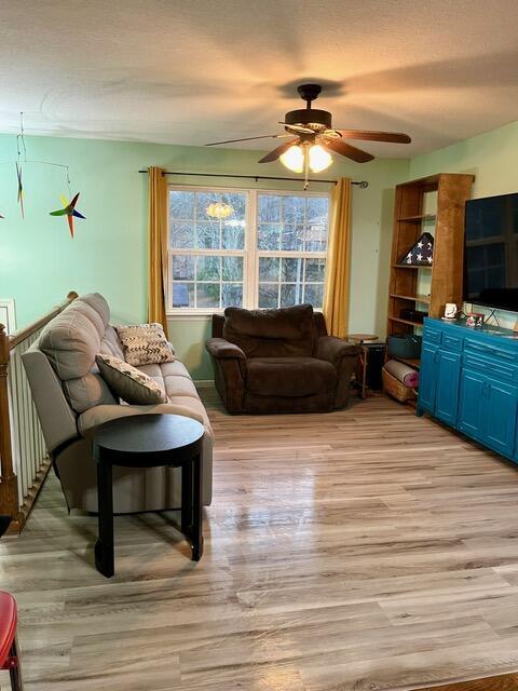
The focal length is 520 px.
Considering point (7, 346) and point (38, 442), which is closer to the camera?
point (7, 346)

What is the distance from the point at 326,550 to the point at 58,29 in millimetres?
2967

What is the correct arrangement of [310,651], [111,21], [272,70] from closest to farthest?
[310,651]
[111,21]
[272,70]

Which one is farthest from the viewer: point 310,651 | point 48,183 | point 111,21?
point 48,183

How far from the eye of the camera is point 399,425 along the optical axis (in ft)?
15.5

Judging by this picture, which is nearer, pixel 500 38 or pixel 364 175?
pixel 500 38

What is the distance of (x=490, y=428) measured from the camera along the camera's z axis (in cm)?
397

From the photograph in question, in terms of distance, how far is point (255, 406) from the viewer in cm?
490

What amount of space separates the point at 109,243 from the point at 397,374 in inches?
130

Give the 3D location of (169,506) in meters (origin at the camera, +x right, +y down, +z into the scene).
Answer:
(-0.50, 0.90, 2.90)

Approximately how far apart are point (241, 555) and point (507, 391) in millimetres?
2341

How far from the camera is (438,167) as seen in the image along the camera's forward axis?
543 centimetres

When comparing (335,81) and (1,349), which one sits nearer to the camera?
(1,349)

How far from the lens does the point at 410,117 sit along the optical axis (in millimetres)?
4121

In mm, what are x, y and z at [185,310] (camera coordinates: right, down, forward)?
(-821, -389, 5750)

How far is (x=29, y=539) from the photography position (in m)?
2.71

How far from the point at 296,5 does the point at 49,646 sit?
2842 mm

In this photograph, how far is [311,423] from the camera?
15.5 ft

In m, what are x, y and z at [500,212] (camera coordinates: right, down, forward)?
(1.91, -1.06, 4.10)

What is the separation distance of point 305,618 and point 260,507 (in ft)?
3.19

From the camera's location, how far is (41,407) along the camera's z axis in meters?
2.68

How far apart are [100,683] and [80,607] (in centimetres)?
44

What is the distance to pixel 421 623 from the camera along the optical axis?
217cm
